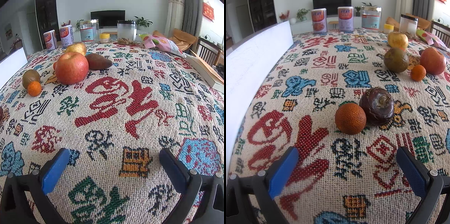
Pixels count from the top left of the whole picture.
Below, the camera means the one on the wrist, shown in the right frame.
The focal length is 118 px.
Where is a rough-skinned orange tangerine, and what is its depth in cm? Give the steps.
Pixel: (350, 118)
Edge pixels: (350, 102), (350, 135)
Size in pixels = 135 − 102 = 33 px
Real size ≈ 3.1 cm
Distance = focal length × real size / size in pixels = 118 × 3.1 / 33 = 11.1 cm
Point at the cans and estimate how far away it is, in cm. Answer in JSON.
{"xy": [319, 21], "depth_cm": 37.0}
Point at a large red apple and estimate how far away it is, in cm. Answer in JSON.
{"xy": [432, 61], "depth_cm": 18.2}
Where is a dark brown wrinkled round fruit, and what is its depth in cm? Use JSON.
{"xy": [379, 106], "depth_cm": 12.1}
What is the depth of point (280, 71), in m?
0.218
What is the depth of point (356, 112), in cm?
10.9
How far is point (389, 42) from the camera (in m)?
0.282
